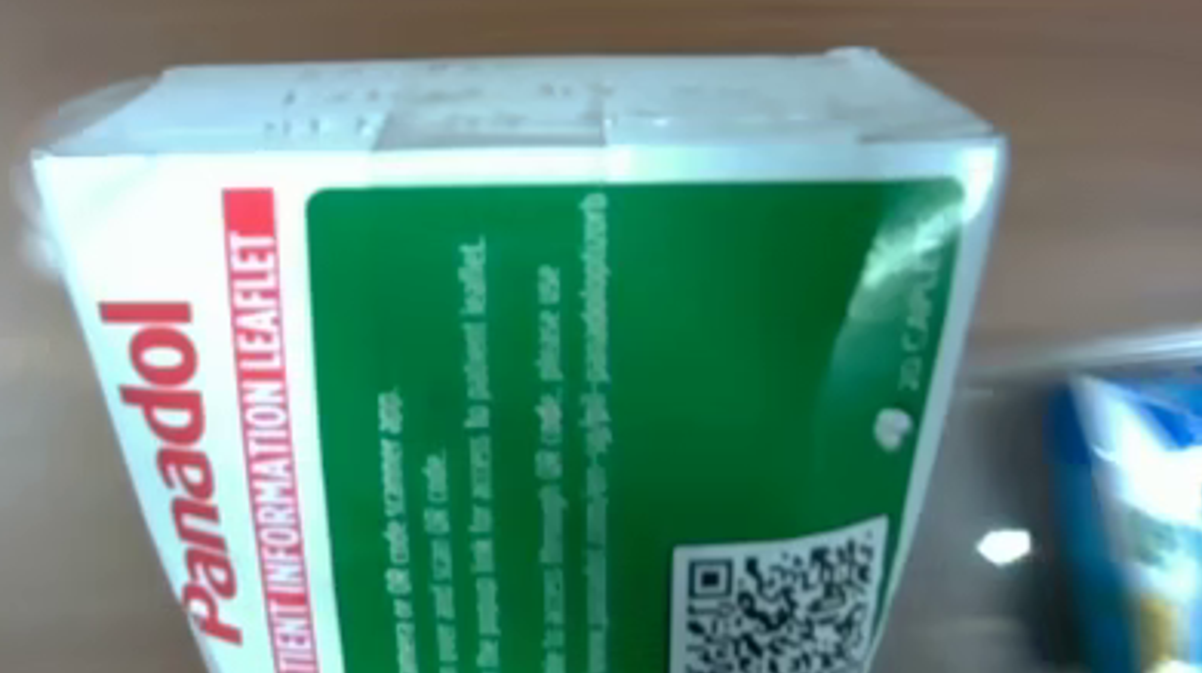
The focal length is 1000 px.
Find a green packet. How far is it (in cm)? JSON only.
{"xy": [527, 305], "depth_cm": 5.2}
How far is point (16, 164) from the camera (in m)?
0.320
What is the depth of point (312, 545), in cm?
5.9
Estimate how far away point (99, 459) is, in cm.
31.7
